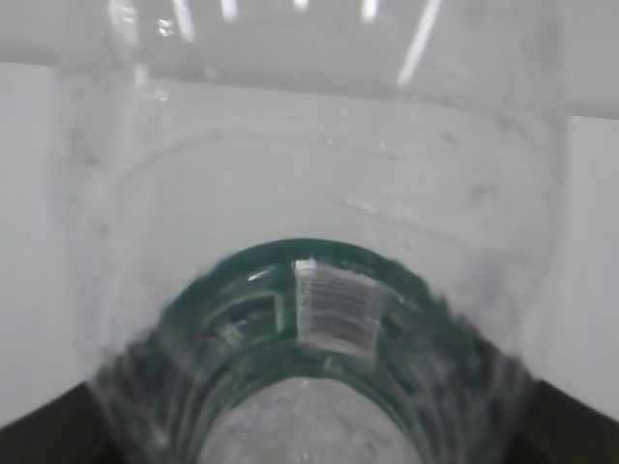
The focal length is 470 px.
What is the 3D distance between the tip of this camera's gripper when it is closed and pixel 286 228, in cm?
16.2

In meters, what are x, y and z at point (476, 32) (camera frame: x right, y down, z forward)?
(0.126, -0.140, 0.367)

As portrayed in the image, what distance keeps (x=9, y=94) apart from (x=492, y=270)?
1.202ft

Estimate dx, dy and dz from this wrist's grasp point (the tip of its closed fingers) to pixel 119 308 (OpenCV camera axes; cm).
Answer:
(-9.3, 2.1, 11.2)

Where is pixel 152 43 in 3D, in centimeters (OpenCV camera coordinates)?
(-13.1, -14.1, 39.4)

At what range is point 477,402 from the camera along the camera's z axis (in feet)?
0.252

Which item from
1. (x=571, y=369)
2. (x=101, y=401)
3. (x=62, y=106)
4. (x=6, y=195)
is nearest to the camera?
(x=101, y=401)

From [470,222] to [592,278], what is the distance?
71 mm

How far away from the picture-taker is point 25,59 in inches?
16.71

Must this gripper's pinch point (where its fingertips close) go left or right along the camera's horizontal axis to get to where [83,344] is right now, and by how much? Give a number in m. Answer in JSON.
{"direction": "left", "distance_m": 0.102}

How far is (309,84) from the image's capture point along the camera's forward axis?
0.396m

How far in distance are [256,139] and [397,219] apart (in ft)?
0.392

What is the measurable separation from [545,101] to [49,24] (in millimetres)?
413

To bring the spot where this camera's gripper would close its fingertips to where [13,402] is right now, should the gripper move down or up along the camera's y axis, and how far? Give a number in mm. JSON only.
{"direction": "down", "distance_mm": 49}

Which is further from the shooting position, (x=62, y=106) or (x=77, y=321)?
(x=62, y=106)

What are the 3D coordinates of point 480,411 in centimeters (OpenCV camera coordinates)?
(2.7, 3.1, 7.6)

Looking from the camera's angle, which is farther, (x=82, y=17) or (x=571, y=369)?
(x=82, y=17)

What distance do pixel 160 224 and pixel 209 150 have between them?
0.076 meters

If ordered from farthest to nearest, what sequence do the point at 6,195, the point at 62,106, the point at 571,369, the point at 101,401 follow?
1. the point at 62,106
2. the point at 6,195
3. the point at 571,369
4. the point at 101,401

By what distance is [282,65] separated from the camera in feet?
1.285

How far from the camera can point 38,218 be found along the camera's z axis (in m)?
0.267

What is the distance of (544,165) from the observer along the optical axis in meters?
0.331

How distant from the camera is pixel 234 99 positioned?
1.239ft

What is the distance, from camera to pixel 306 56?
0.388m

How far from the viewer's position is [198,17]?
0.384 m

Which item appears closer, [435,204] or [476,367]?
[476,367]

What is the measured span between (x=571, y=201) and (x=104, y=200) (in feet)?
0.934
